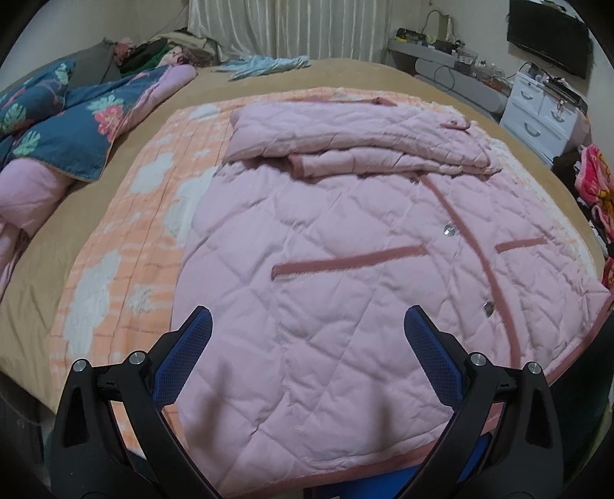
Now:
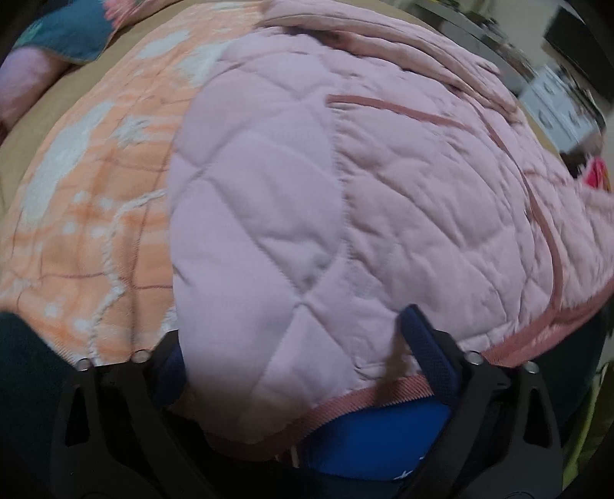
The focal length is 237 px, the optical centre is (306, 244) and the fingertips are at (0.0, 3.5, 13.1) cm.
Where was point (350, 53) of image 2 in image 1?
[305, 182]
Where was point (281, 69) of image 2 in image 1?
[232, 250]
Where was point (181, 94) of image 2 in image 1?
[171, 256]
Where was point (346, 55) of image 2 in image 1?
[300, 187]
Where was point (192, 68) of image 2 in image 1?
[176, 222]
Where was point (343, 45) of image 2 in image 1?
[297, 174]
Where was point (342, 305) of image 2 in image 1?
[287, 430]
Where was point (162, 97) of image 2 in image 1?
[157, 263]
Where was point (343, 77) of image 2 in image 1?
[291, 229]
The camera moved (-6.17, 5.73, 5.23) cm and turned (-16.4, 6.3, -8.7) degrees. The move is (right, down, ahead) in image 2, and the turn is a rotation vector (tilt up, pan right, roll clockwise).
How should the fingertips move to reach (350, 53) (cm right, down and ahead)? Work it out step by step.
Match in image 1: (305, 182)
Lens distortion: too large to triangulate
Depth by eye: about 19.4 cm
Right of the camera: about 4.8 cm
Down from the camera: about -20.9 cm
Offset = (right, down, depth) - fingertips = (4.8, -20.9, 19.4) - (0.0, 3.5, 13.1) = (4.8, -24.4, 6.3) cm
Between the fingers? no
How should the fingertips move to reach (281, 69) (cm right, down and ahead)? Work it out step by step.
Match in image 1: (232, 250)
Lens distortion: too large to triangulate
Depth by eye: about 13.6 cm
Right of the camera: about -1.8 cm
Down from the camera: about -12.7 cm
Offset = (right, down, depth) - fingertips = (-1.8, -12.7, 13.6) - (0.0, 3.5, 13.1) = (-1.8, -16.2, 0.5) cm
Between the fingers? no
